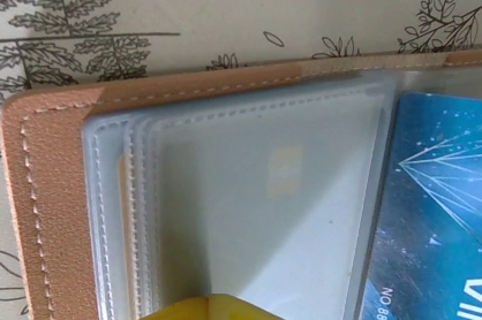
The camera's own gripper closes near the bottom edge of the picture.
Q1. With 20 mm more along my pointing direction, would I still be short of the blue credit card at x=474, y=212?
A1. No.

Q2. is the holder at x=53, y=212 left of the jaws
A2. Yes.

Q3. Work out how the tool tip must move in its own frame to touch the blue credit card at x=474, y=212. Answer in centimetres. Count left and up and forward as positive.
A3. [-5.6, 2.0, 1.0]

